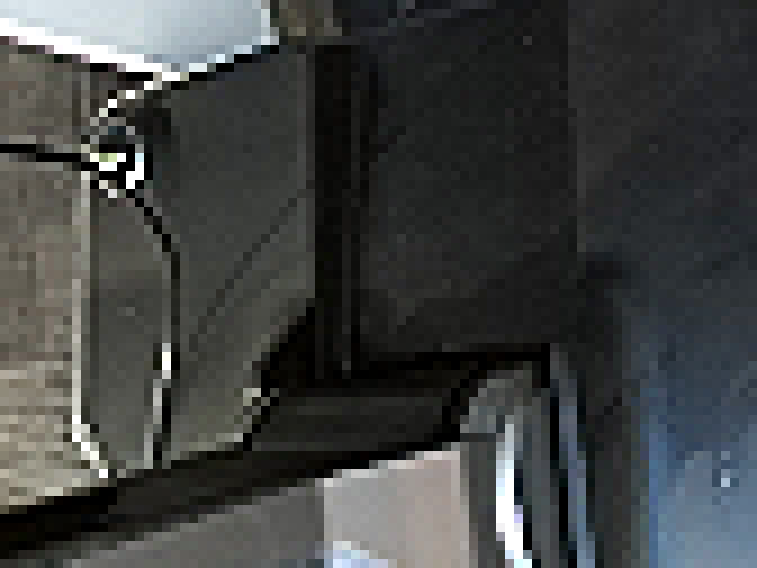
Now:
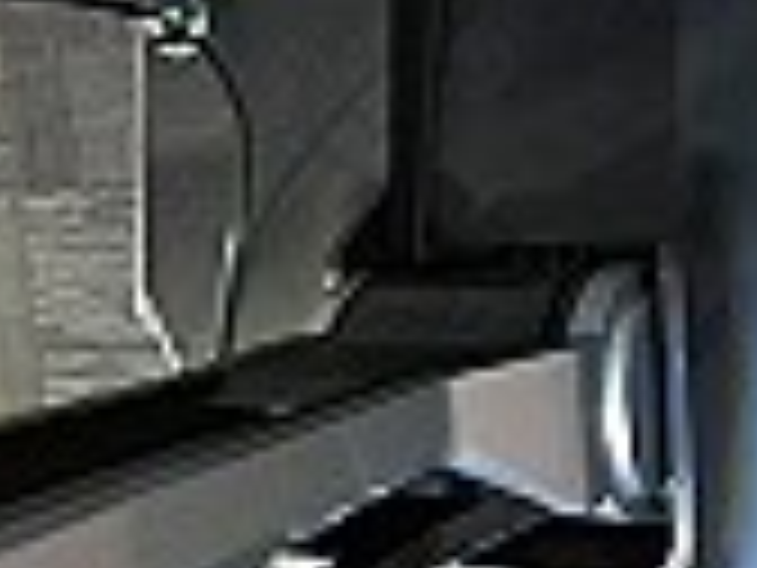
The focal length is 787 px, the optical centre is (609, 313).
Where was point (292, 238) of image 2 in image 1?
[221, 358]
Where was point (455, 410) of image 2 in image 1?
[329, 508]
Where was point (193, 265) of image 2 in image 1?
[131, 391]
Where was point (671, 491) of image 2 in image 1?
out of view
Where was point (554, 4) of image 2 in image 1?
[463, 129]
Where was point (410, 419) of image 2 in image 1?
[279, 518]
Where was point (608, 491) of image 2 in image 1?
out of view
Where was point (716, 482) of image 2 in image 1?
out of view
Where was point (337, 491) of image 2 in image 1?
out of view
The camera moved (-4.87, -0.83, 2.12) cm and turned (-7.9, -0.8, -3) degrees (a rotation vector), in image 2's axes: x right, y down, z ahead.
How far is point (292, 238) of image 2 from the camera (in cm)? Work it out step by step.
In image 1: (221, 358)
Lens distortion: small
Corrected for the turn = (221, 358) rotated by (7.9, 0.8, 3) degrees = (234, 229)
Shift in x = 234 - 292 = -58 px
Pixels from centre = 234 - 609 = -375 px
Depth = (focal length * move right - pixels from centre * move ahead) / shift = (787 * (-4.87) - (-375) * 2.12) / (-58) = (-3832.69 - (-795)) / (-58) = -3037.69 / (-58) = 52.4 cm
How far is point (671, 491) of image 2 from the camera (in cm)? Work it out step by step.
In image 1: out of view, so can't triangulate
Depth ~ 39.4 cm
